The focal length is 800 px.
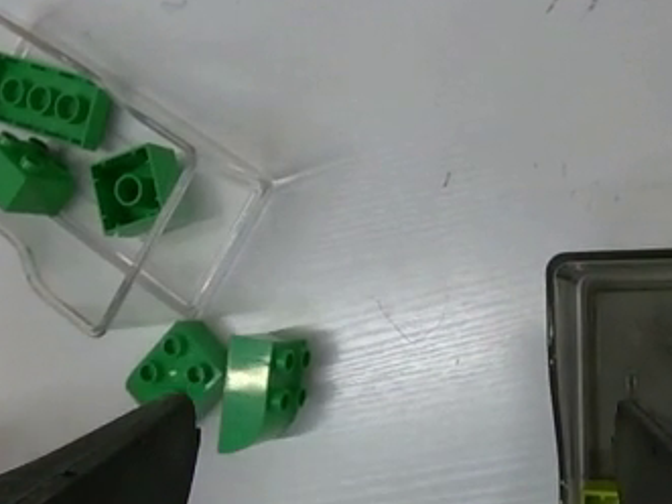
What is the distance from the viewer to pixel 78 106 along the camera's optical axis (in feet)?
1.219

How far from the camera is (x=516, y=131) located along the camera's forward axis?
1.026 ft

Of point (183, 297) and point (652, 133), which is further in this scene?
point (183, 297)

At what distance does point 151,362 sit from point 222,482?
0.202ft

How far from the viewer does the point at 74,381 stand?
15.13 inches

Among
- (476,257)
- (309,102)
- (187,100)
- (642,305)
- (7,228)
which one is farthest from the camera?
(7,228)

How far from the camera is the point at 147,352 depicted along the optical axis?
0.371 meters

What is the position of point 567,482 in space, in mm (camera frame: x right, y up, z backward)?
(80, -80, -265)

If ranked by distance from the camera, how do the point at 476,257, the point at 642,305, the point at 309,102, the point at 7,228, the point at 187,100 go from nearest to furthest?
the point at 642,305 < the point at 476,257 < the point at 309,102 < the point at 187,100 < the point at 7,228

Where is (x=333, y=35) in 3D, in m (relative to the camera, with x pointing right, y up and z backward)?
(0.000, 0.090, -0.345)

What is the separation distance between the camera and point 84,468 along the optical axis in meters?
0.108

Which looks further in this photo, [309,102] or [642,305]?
[309,102]

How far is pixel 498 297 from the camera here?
0.311m

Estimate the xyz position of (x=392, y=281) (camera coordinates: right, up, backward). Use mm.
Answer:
(24, -12, -328)

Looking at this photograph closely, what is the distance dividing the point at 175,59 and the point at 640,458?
302mm

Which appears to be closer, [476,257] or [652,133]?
[652,133]

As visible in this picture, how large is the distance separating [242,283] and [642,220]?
0.557ft

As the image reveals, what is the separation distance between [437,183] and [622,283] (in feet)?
0.274

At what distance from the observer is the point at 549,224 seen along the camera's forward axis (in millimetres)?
305

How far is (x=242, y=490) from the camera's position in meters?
0.348

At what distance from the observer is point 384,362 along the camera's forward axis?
1.072 feet

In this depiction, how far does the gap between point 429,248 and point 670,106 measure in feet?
0.353

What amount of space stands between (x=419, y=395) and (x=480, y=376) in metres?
0.027
